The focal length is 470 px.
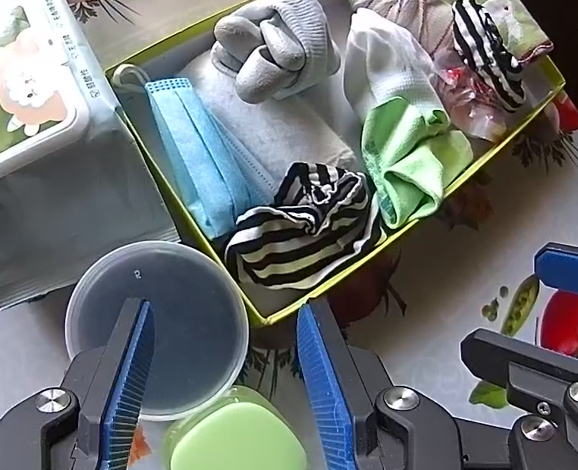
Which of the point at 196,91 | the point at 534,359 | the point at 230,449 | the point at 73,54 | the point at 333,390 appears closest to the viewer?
the point at 333,390

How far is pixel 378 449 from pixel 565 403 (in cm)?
6.8

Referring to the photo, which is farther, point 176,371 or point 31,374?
point 31,374

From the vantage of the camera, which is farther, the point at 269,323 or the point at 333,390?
the point at 269,323

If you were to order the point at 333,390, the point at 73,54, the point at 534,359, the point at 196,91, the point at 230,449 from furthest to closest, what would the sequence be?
the point at 196,91, the point at 73,54, the point at 230,449, the point at 534,359, the point at 333,390

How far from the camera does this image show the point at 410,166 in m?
0.24

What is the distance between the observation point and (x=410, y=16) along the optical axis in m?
0.27

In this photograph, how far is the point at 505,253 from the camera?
28.2 cm

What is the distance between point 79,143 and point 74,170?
1.2cm

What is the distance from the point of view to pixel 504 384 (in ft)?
0.45

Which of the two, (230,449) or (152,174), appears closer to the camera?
(230,449)

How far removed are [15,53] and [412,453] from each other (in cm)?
21.5

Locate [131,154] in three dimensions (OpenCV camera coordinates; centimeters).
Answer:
(-6.8, -3.5, 19.3)

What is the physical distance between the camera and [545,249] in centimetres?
17.0

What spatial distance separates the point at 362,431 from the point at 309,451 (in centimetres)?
16.7

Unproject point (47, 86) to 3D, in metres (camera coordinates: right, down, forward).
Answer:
(-0.103, -0.063, 0.174)

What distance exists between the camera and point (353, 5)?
28.2 cm

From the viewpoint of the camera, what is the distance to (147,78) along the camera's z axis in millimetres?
235

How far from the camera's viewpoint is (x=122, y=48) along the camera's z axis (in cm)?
25.9

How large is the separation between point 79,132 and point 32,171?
26mm

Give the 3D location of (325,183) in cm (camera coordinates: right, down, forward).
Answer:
(1.8, -2.5, 22.6)

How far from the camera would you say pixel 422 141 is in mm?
249

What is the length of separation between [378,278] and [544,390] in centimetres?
14.5
